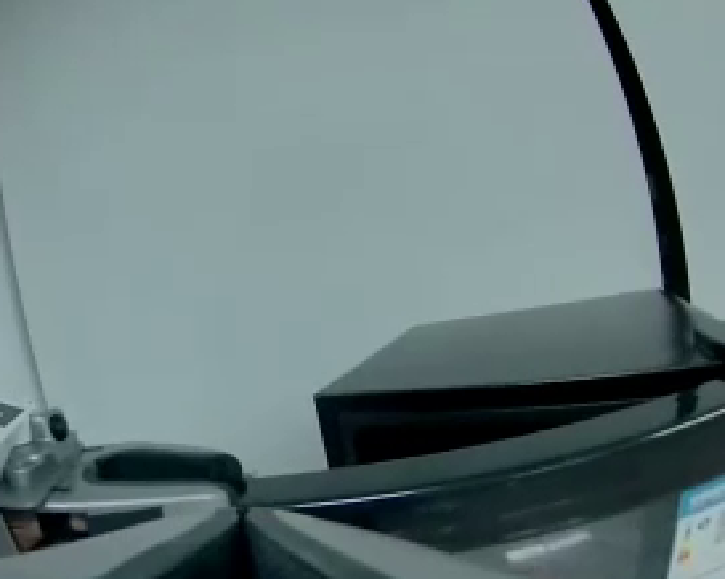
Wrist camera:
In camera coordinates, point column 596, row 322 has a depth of 451 millimeters.
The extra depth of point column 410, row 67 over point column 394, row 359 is 424 millimeters.
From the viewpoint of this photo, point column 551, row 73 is 919 millimeters away.
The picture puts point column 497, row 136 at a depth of 927 millimeters.
